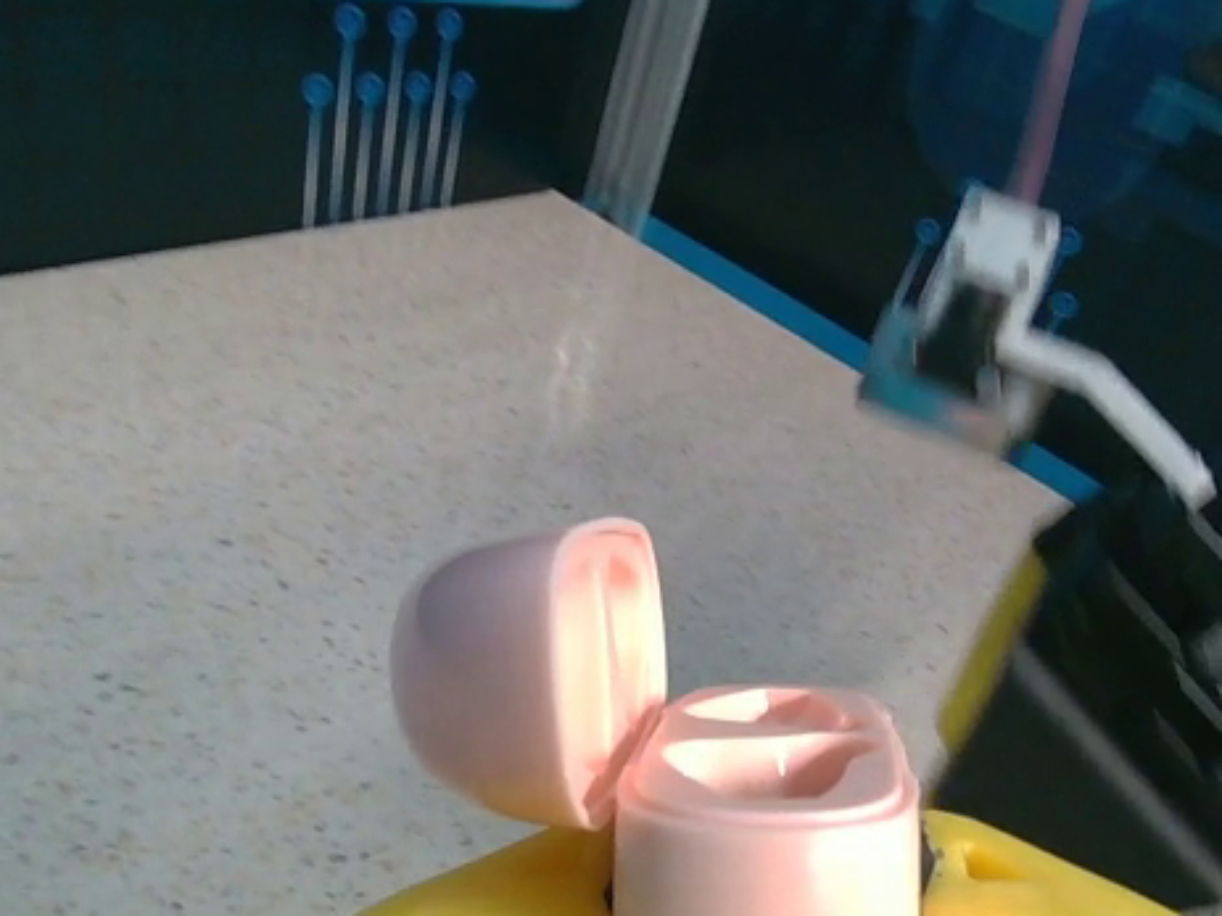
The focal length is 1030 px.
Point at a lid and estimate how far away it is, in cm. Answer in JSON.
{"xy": [534, 666], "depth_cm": 7.2}
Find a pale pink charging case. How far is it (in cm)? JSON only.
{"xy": [764, 914], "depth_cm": 6.5}
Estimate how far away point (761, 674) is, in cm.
44.6
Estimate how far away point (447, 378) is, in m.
0.550
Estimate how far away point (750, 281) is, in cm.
81.8
